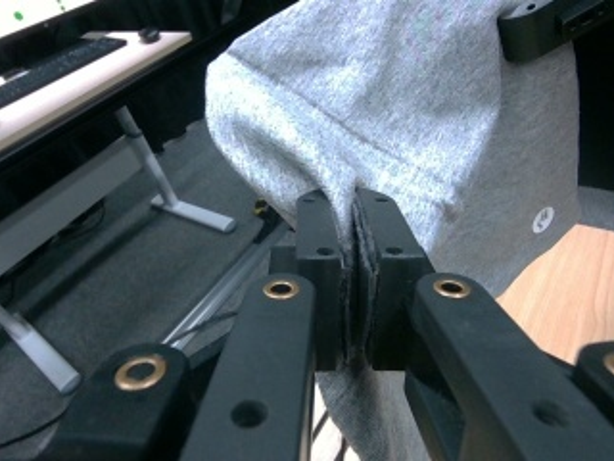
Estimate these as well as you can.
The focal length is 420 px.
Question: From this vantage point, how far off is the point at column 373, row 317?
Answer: 9 cm

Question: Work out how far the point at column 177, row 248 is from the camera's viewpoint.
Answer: 169 cm

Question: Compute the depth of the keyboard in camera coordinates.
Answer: 125 cm

